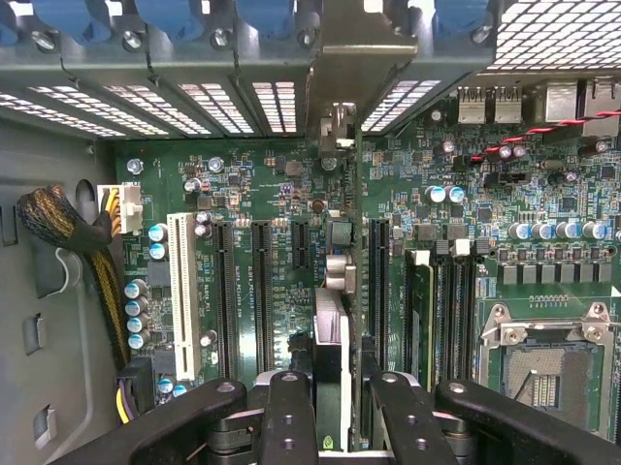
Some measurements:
distance between the spot at (19, 296) and the motherboard near (292, 195) (millimetres) = 123
distance between the spot at (496, 447) and the spot at (309, 328) (millimetres) = 124
distance between the spot at (50, 179) and the spot at (473, 45) (millimetres) = 161
